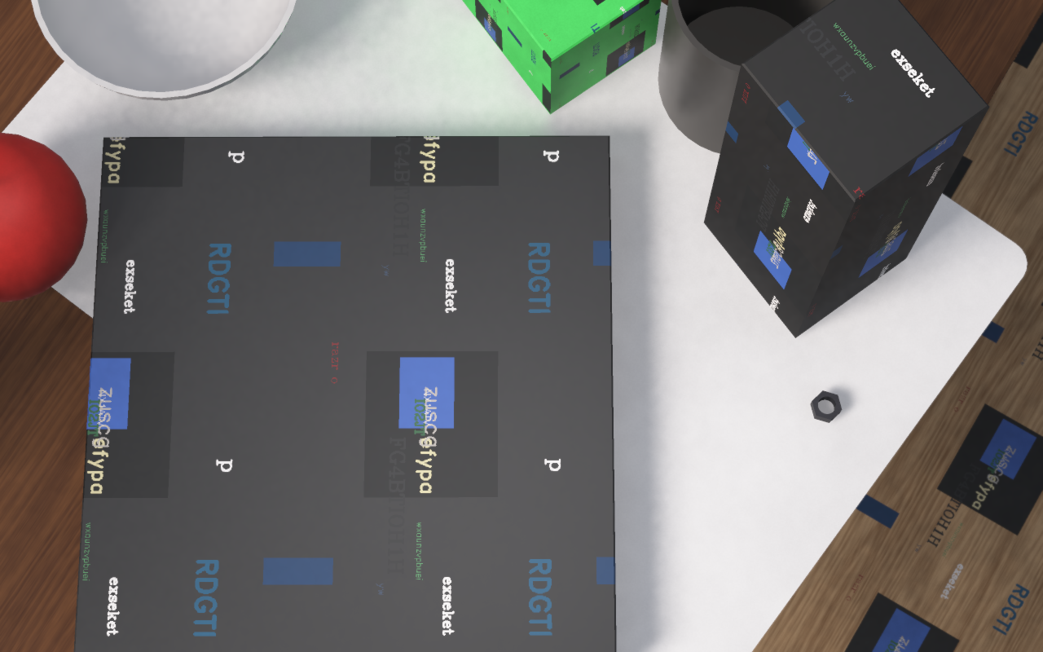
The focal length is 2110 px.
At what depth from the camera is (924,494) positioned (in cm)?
193.5

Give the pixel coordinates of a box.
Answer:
(838, 155)

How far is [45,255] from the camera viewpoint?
976 mm

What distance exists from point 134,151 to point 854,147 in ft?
1.218

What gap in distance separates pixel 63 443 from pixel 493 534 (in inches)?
8.38

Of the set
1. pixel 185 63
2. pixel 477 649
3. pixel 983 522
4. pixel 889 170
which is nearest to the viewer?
pixel 889 170

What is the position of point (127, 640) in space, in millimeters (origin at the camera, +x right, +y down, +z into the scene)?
(-179, 143, 957)

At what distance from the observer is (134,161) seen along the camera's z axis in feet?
3.350

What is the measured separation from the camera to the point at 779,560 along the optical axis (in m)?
0.989

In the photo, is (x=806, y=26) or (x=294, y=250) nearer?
(x=806, y=26)

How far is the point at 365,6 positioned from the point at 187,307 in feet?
0.610

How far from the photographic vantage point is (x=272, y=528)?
97.1cm

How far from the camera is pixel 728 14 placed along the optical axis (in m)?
1.062

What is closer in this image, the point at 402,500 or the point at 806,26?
the point at 806,26

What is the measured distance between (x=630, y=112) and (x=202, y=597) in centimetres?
31.8

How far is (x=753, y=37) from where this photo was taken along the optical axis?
105.8 cm

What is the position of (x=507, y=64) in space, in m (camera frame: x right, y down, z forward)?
(-0.007, -0.131, 1.059)

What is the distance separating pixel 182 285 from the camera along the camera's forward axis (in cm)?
100.3
